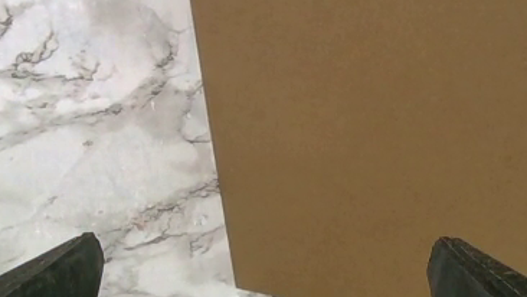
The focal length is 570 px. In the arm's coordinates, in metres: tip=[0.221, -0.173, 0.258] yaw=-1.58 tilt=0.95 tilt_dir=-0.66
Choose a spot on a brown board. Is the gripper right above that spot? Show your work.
Brown board: at (442, 13)
Where the gripper would land: (16, 161)
Error right in the picture ≈ 0.166 m
Error up in the picture ≈ 0.079 m
Picture right, in the arm's axes = (cos(yaw), sin(yaw)) = (cos(-1.58), sin(-1.58)) = (-0.009, -1.000)
Picture up, in the arm's axes = (-sin(yaw), cos(yaw)) = (1.000, -0.009)
Move = error right × picture right + error up × picture up = 0.166 × (-0.009, -1.000) + 0.079 × (1.000, -0.009) = (0.078, -0.167) m
New position = tip + move = (0.221, -0.173) + (0.078, -0.167) = (0.299, -0.340) m
Distance to move = √(0.078² + (-0.167)²) = 0.184 m
Lined up (within 0.02 m)? 0.184 ≥ 0.02, so no
